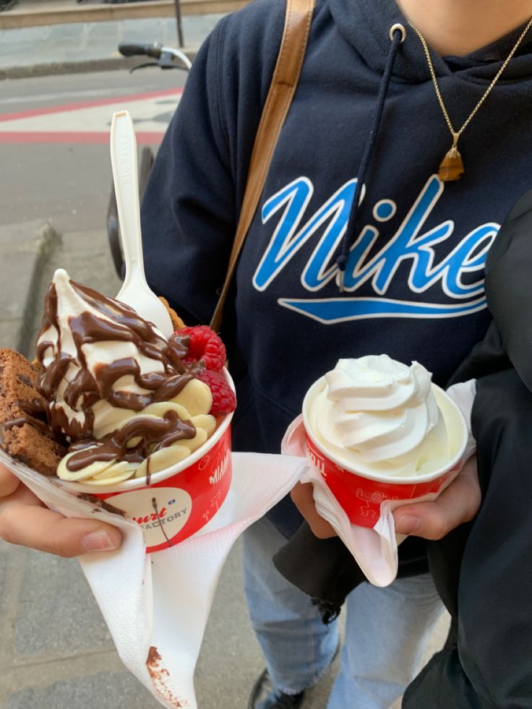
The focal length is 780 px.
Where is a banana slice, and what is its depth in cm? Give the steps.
Pixel: (84, 470)
Endpoints: (57, 470), (116, 461)
Apparent size = √((116 − 57)² + (470 − 461)²) = 60 px
True size ≈ 2.8 cm
Depth = focal length × true size / apparent size = 780 × 2.8 / 60 = 36.4 cm
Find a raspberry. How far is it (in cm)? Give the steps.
Pixel: (219, 393)
Endpoints: (207, 370), (228, 413)
Apparent size = √((228 − 207)² + (413 − 370)²) = 48 px
True size ≈ 2.5 cm
Depth = focal length × true size / apparent size = 780 × 2.5 / 48 = 40.6 cm
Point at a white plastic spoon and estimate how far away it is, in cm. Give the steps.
Pixel: (132, 225)
Endpoints: (117, 113), (165, 336)
Apparent size = √((165 − 117)² + (336 − 113)²) = 228 px
True size ≈ 12.9 cm
Depth = focal length × true size / apparent size = 780 × 12.9 / 228 = 44.1 cm
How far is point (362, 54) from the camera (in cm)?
44.8
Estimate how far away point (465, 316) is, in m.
0.453
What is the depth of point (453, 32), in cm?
43.7
